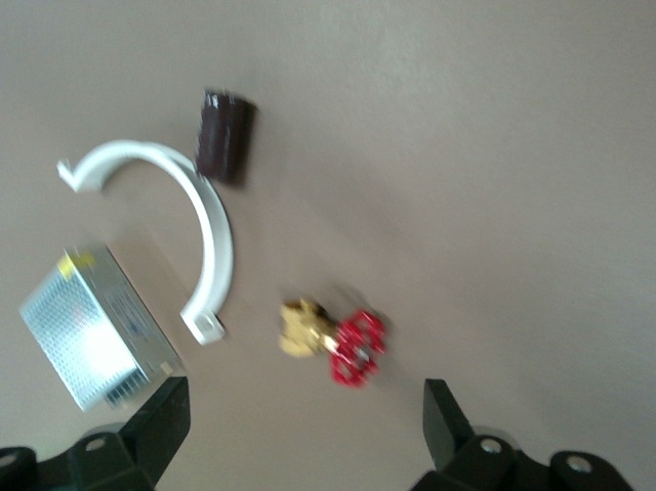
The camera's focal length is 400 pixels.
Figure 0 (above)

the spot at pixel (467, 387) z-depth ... 26.7 cm
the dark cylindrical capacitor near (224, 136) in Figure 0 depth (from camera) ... 27.6 cm
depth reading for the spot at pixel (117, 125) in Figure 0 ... 33.6 cm
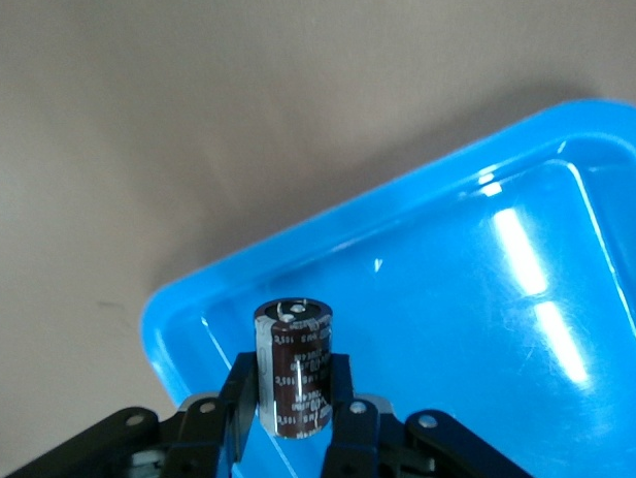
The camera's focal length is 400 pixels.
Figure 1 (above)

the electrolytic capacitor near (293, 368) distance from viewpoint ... 14.3 cm
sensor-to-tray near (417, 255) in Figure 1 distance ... 20.3 cm
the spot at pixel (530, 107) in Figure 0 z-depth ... 22.5 cm
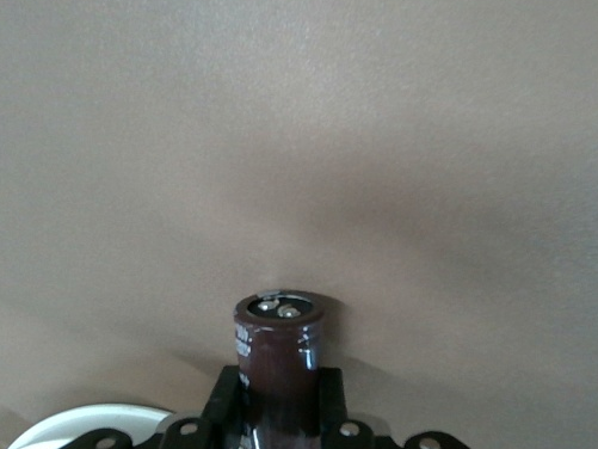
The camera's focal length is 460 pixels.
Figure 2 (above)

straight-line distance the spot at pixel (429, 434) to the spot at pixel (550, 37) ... 11.6 cm
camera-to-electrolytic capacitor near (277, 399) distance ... 14.2 cm
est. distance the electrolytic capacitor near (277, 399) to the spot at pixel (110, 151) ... 10.4 cm
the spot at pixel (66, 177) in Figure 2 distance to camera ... 17.3 cm
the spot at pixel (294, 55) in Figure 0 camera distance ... 27.0 cm
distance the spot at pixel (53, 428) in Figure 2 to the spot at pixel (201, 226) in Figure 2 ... 10.4 cm
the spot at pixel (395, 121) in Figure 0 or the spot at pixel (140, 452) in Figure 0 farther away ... the spot at pixel (395, 121) in Figure 0
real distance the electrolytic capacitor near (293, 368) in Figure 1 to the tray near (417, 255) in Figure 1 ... 9.2 cm
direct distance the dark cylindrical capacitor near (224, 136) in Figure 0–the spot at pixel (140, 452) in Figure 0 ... 21.4 cm
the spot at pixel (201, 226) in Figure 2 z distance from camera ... 16.7 cm
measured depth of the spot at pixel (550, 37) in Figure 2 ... 13.4 cm
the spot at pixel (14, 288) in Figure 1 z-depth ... 26.8 cm
